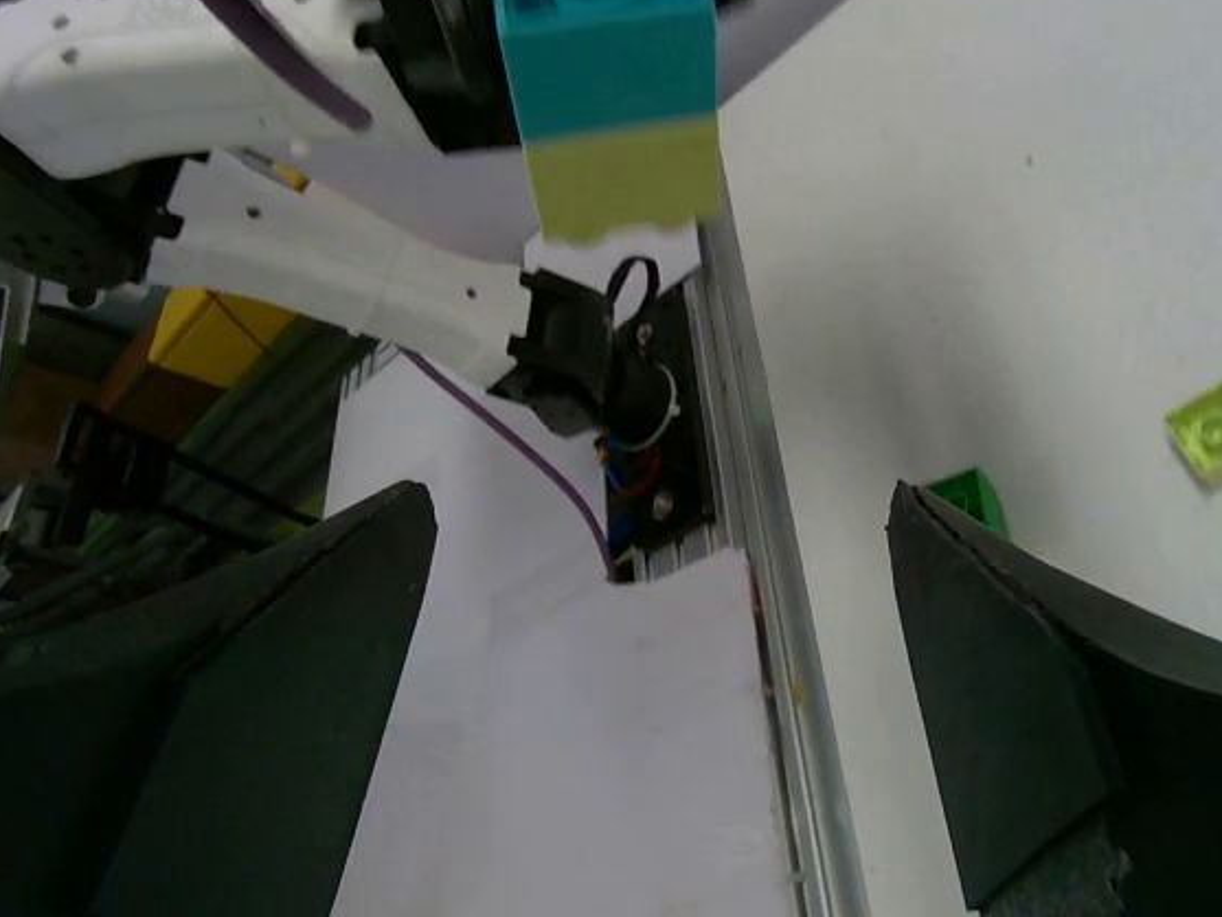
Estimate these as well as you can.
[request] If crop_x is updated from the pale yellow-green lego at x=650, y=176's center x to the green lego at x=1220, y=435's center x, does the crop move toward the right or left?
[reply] right
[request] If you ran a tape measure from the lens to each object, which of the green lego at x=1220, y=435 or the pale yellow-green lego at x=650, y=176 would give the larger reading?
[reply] the green lego
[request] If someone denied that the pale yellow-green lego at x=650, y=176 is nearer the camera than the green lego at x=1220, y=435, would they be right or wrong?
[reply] wrong
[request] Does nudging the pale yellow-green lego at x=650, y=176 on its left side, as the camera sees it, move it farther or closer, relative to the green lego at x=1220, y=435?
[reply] closer
